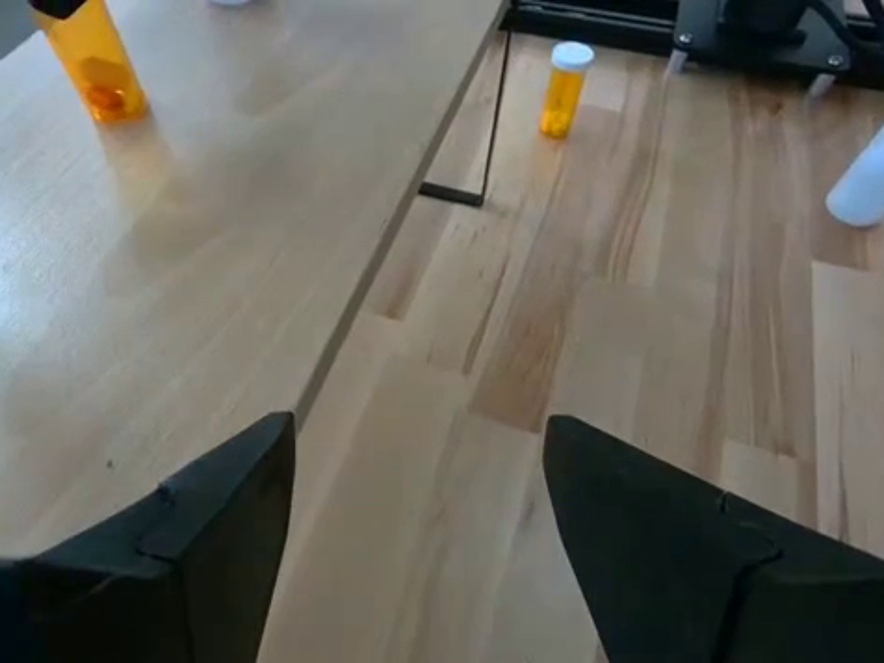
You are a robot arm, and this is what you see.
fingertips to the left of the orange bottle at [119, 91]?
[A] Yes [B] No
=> [B]
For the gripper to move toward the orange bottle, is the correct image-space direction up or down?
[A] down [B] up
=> [B]
